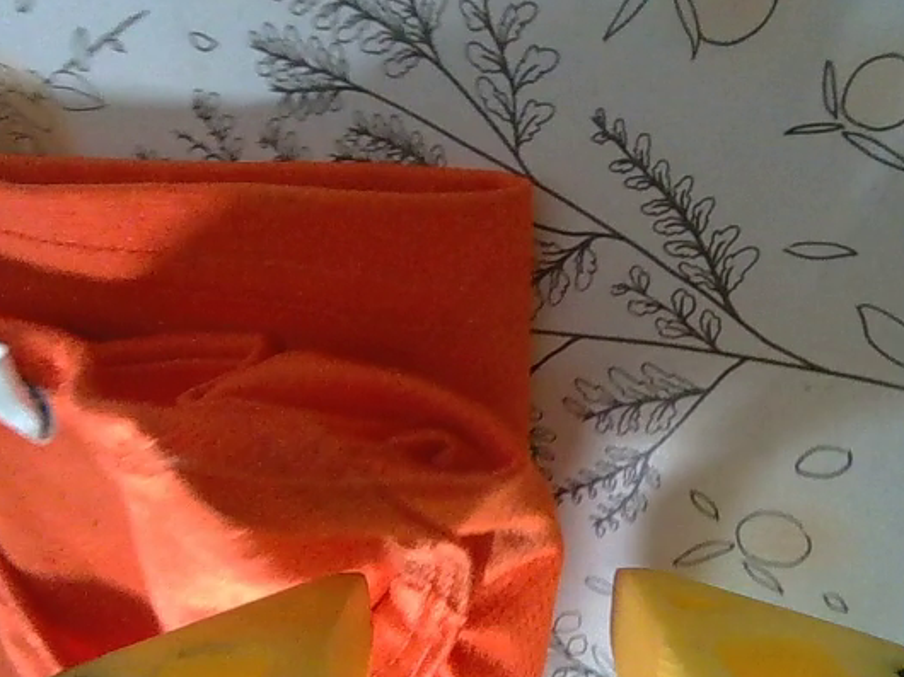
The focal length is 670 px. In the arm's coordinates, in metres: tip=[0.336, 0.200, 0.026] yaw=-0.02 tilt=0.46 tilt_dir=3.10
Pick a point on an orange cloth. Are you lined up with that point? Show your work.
Orange cloth: pixel (277, 352)
Going straight down, the gripper lands at: (500, 591)
Offset right in the image ≈ -0.036 m
Offset up in the image ≈ 0.030 m
Image right, in the arm's axes = (cos(yaw), sin(yaw)) = (cos(-0.02), sin(-0.02)) = (1.000, -0.020)
Image up, in the arm's axes = (-sin(yaw), cos(yaw)) = (0.020, 1.000)
Move = offset right × image right + offset up × image up = -0.036 × (1.000, -0.020) + 0.030 × (0.020, 1.000) = (-0.035, 0.031) m
New position = tip + move = (0.336, 0.200) + (-0.035, 0.031) = (0.301, 0.231) m
Length of the move = √((-0.035)² + 0.031²) = 0.047 m
Lined up (within 0.02 m)? 0.047 ≥ 0.02, so no
